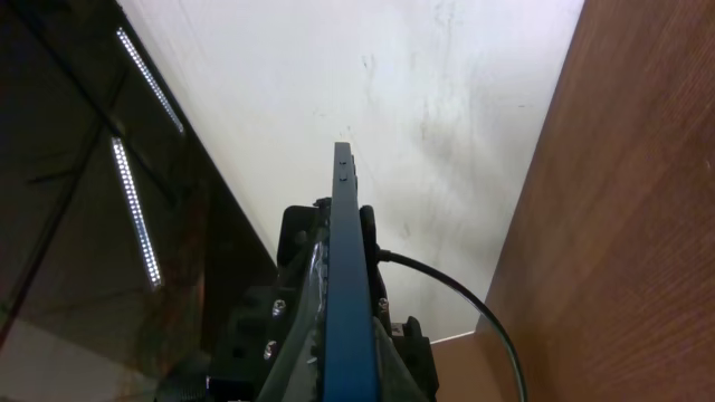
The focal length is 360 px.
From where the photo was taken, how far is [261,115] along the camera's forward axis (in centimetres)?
35.9

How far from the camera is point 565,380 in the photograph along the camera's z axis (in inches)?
20.22

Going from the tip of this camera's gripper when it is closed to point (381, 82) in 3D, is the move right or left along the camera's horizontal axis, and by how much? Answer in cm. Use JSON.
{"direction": "right", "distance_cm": 2.7}

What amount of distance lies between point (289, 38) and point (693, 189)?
332mm

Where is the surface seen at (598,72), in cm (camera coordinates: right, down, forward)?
(22.3, -11.7, 32.9)

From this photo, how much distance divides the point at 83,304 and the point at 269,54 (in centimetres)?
93.5

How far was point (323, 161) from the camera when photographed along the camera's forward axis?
0.417 m

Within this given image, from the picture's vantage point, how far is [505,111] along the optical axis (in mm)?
408

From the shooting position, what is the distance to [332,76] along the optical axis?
0.340 m

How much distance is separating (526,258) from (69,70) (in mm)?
1355

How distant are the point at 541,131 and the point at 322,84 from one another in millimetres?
276

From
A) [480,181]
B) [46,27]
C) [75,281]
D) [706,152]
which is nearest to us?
[706,152]

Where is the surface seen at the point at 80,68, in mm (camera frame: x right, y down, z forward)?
(-846, -406, 1111)

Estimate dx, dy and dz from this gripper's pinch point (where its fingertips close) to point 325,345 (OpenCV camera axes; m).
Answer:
(-0.006, -0.005, -0.022)

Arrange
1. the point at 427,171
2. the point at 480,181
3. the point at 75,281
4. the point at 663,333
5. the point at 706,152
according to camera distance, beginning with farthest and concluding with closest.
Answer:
the point at 75,281, the point at 480,181, the point at 427,171, the point at 663,333, the point at 706,152

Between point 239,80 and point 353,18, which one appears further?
point 239,80

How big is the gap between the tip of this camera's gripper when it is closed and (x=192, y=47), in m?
0.291

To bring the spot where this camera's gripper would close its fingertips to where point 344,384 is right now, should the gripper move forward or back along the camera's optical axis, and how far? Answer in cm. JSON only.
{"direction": "back", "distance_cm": 3.1}

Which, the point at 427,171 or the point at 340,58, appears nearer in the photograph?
the point at 340,58

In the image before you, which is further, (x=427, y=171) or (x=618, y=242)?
(x=427, y=171)

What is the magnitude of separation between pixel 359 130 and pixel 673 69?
0.262 meters

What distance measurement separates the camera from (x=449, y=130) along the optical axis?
1.362 ft

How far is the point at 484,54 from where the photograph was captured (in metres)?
0.350

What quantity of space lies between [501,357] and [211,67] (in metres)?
0.784

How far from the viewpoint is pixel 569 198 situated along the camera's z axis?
1.358ft

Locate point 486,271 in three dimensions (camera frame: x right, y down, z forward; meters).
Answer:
(0.255, 0.139, 0.699)

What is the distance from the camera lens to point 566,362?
49.9 cm
